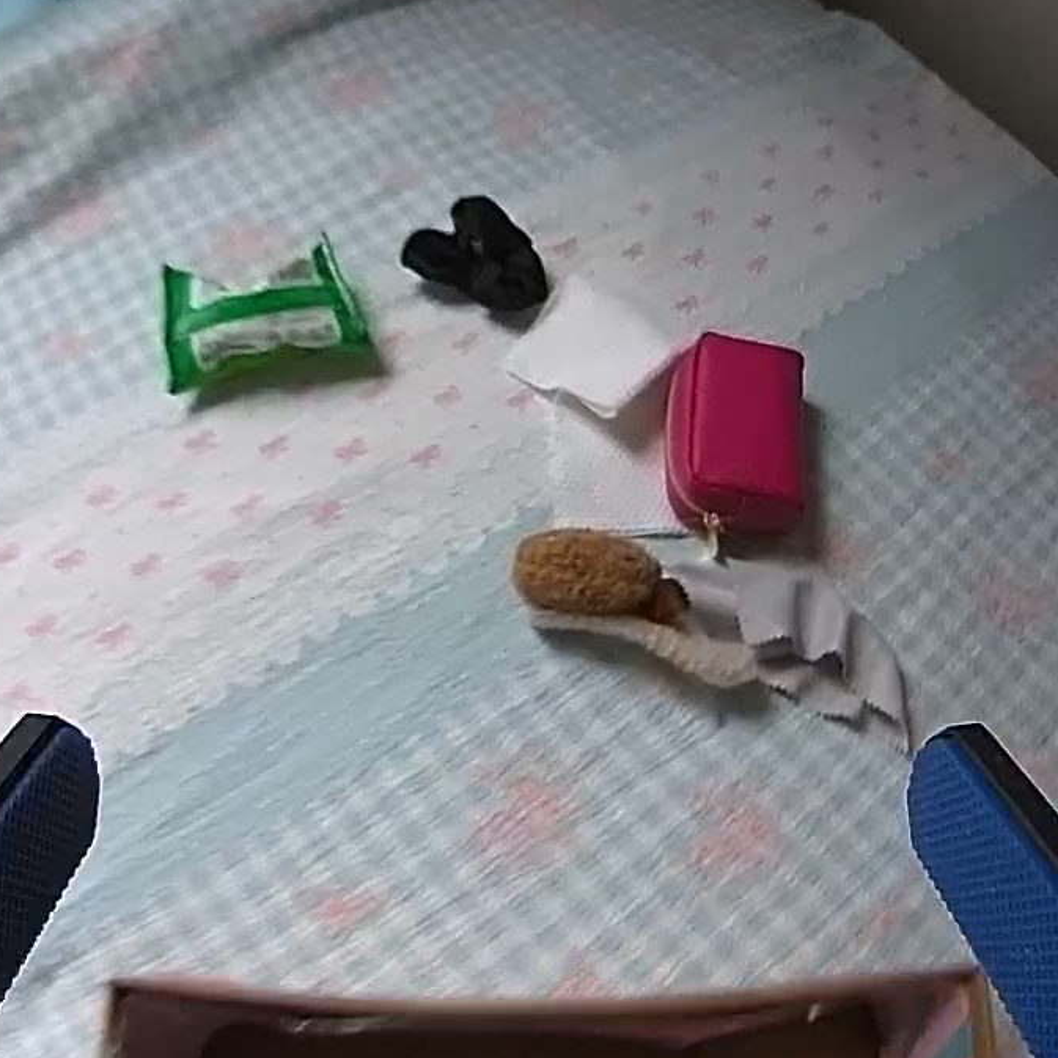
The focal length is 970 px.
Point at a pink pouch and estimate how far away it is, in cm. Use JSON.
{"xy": [734, 431], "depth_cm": 46.9}
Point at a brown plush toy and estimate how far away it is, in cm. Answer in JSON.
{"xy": [595, 576], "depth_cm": 42.0}
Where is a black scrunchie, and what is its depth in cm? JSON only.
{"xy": [473, 252], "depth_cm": 53.1}
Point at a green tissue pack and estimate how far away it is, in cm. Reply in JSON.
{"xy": [260, 316], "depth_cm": 48.1}
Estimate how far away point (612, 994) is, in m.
0.368
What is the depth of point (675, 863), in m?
0.401
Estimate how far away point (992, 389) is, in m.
0.546
